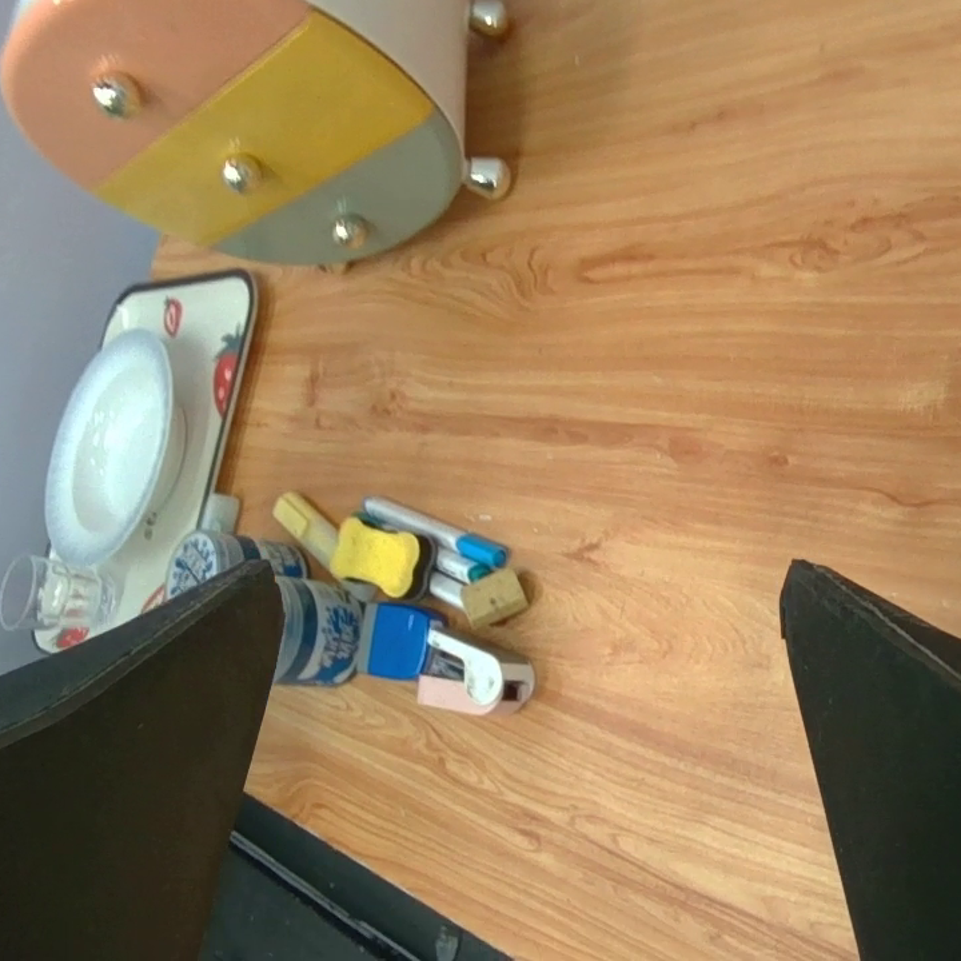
Q: How far ahead, along the approach direction, is the yellow eraser at (379, 555) from the gripper fingers?
(A) 33.9 cm
(B) 11.7 cm
(C) 20.0 cm
A: (C)
Q: How far is the yellow eraser at (379, 555) laterally from where the fingertips are?
(A) left 8.8 cm
(B) right 8.8 cm
A: (A)
